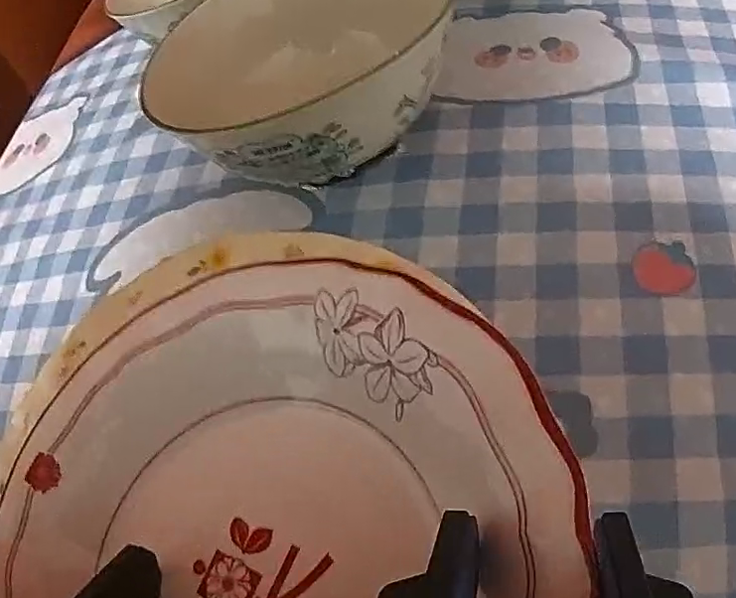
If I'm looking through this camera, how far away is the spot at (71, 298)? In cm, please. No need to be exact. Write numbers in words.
Twenty-eight centimetres
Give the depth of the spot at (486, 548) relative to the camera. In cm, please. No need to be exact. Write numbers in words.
Eleven centimetres
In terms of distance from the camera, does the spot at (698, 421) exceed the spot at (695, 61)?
No
